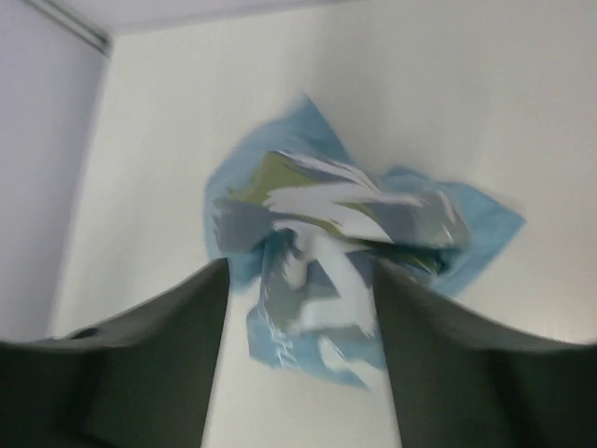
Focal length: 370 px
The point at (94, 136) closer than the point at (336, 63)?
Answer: no
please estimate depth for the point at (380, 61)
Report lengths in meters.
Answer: about 0.463 m
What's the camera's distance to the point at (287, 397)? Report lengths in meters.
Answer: about 0.445 m
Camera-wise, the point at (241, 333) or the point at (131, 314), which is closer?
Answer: the point at (131, 314)
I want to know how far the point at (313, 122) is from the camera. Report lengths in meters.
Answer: about 0.483 m
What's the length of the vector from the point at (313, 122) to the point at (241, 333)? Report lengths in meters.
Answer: about 0.294 m
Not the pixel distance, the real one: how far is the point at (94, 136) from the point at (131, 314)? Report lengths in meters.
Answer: about 0.670 m
